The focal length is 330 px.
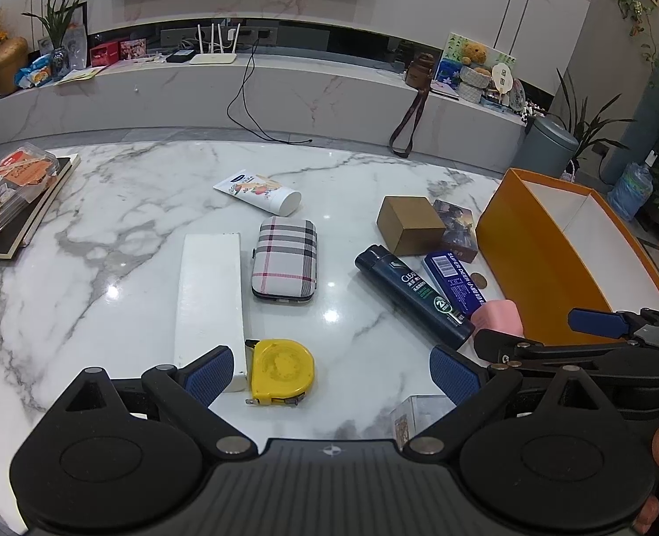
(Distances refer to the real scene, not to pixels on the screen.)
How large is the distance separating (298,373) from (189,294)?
4.45 inches

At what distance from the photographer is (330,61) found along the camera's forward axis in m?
1.310

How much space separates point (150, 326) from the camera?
0.268 meters

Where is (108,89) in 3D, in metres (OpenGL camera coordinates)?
(-1.020, 0.823, -1.093)

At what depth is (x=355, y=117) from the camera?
4.313 feet

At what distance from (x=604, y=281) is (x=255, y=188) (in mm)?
525

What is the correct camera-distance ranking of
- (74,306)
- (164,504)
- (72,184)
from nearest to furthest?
(164,504), (74,306), (72,184)

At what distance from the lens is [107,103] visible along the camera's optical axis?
1.142 metres

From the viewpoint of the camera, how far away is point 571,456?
0.146 ft

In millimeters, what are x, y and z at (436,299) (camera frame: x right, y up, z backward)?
(101, -29, -298)

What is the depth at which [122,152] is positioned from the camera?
446 mm

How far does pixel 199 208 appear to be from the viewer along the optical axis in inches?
14.94

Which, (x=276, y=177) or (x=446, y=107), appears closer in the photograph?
(x=276, y=177)

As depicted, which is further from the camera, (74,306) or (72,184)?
(72,184)

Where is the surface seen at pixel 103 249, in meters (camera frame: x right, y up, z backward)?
(-0.258, 0.021, -0.312)

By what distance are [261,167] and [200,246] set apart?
7.95 inches

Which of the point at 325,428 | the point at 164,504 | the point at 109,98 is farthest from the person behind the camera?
the point at 109,98

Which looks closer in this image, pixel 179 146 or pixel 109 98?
pixel 179 146

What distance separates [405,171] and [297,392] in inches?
15.89

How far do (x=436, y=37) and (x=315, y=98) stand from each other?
2.230ft

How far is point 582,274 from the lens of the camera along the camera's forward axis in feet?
0.794

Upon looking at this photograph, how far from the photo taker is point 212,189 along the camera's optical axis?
0.406 meters

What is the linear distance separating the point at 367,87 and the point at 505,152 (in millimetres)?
765
